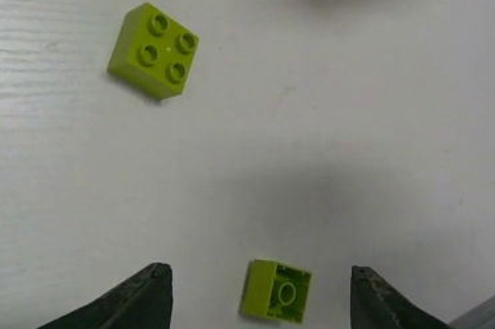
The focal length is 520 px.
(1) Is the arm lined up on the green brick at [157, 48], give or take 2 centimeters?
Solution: no
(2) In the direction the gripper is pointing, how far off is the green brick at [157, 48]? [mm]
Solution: Approximately 131 millimeters.
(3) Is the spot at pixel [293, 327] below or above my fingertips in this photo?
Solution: Below.
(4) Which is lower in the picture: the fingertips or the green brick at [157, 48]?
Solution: The fingertips.
